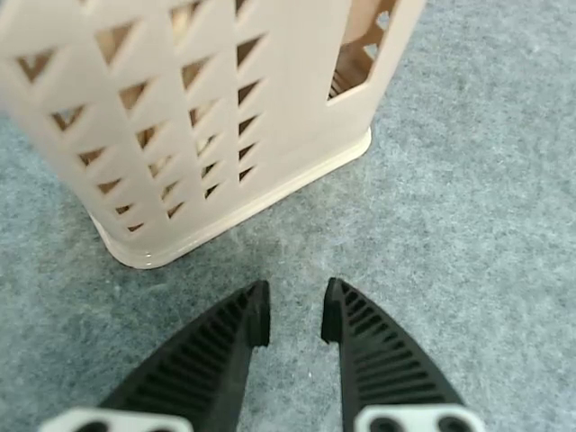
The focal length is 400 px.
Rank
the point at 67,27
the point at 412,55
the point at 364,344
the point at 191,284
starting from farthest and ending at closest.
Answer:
the point at 412,55 > the point at 191,284 > the point at 364,344 > the point at 67,27

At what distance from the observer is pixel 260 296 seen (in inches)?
4.64

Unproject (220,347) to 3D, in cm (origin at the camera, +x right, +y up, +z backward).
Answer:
(-1.8, -3.1, -9.6)

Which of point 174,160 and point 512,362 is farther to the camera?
point 512,362

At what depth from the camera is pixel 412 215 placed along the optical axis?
0.650 ft

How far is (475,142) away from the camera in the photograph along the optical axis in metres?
0.225

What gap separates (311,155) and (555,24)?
0.745 ft

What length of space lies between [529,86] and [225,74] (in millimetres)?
222

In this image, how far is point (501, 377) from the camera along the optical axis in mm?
168

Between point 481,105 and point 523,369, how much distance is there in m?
0.146

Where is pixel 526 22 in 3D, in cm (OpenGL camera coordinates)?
(15.8, 13.4, -28.1)

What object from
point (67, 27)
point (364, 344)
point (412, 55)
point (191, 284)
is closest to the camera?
point (67, 27)

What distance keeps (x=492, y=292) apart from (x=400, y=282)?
1.70 inches

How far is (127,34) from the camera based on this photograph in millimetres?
79

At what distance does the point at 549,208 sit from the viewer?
0.690 feet

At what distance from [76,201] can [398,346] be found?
154mm

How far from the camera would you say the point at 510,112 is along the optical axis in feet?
0.784

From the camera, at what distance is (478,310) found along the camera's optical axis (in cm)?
18.0

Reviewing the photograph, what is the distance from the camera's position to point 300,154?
0.579 ft

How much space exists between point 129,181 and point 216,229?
6.5 centimetres

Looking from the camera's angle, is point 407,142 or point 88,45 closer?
point 88,45

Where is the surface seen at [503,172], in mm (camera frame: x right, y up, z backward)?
(110, 24, -218)

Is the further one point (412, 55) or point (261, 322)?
point (412, 55)
